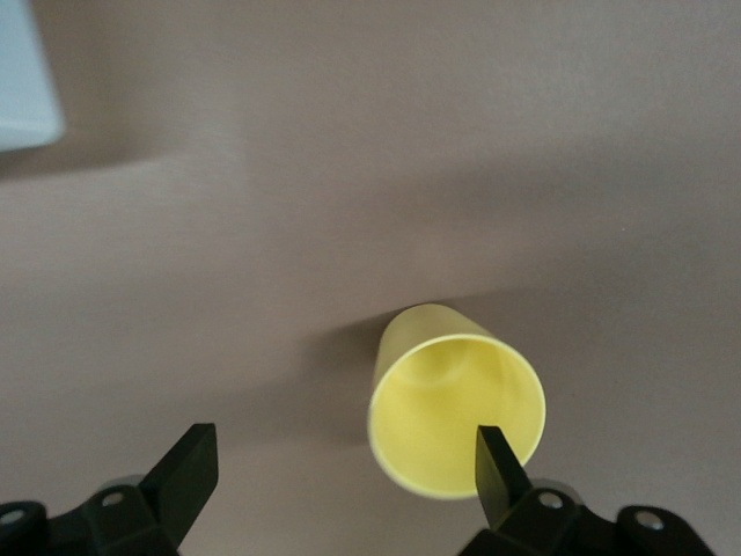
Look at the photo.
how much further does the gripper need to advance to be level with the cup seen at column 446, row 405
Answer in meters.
Approx. 0.088 m.

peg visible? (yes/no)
No.

